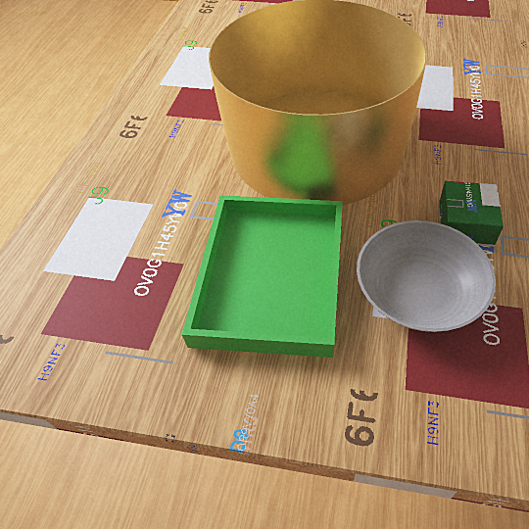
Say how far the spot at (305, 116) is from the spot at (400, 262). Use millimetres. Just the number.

184

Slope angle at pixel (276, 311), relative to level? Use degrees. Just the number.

0

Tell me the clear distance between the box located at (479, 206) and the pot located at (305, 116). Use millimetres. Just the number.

63

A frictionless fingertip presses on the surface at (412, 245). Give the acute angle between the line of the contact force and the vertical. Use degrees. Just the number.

43

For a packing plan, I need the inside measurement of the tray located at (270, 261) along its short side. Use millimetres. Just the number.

129

